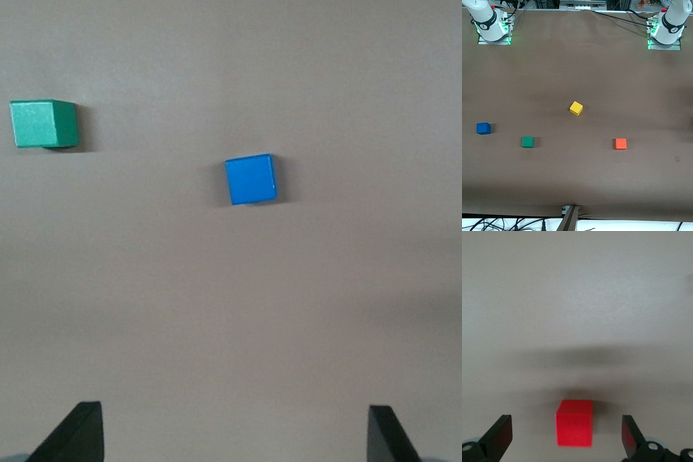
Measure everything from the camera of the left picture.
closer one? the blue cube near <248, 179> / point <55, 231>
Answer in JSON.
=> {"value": "blue cube near <248, 179>"}
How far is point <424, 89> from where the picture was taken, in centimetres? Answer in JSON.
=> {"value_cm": 50.1}
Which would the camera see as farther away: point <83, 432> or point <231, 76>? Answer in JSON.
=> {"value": "point <231, 76>"}
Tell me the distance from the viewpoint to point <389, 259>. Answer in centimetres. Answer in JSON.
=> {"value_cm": 54.2}
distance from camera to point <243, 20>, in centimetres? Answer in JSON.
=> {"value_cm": 51.4}
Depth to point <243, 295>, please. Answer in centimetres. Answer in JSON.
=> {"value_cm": 57.6}
